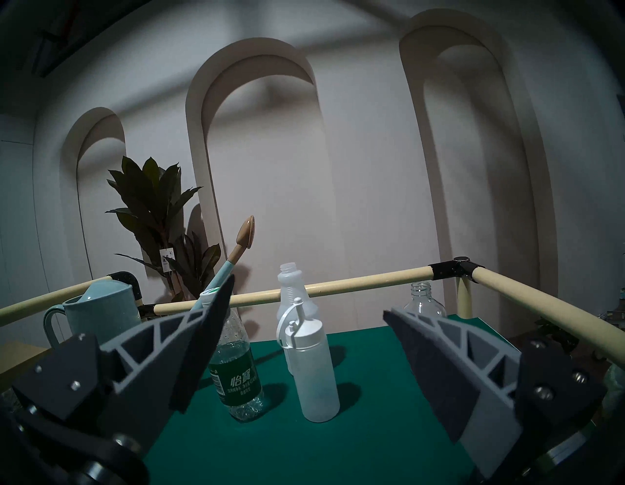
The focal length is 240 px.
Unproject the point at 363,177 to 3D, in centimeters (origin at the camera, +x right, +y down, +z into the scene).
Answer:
(29.5, -35.2, 127.5)

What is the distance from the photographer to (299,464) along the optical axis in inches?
8.72

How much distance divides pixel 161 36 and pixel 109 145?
2.979ft

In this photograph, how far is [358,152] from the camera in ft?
4.149

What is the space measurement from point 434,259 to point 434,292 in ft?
0.607

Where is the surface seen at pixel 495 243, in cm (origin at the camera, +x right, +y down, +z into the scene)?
(119.8, 0.8, 139.9)

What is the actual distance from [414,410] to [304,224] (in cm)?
130.3

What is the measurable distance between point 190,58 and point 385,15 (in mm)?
1229

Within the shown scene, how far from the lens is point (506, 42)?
108.6cm

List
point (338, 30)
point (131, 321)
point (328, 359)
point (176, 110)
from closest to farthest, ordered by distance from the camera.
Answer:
point (328, 359) < point (131, 321) < point (338, 30) < point (176, 110)

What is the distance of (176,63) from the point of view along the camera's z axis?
1.310 metres

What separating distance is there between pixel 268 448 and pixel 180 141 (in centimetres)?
157.3

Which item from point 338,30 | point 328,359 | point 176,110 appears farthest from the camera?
point 176,110

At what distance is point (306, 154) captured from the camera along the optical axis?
1.473m

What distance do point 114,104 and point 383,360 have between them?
2.133 metres

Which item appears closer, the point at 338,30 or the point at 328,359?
the point at 328,359

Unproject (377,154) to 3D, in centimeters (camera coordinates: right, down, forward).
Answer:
(36.9, -47.5, 125.5)

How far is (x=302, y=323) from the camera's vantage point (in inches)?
11.24

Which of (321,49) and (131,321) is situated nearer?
(131,321)

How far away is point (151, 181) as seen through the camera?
111.8 cm

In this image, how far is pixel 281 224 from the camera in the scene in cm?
153.6

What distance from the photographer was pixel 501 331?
1441 millimetres

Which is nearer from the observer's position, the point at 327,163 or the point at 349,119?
the point at 349,119
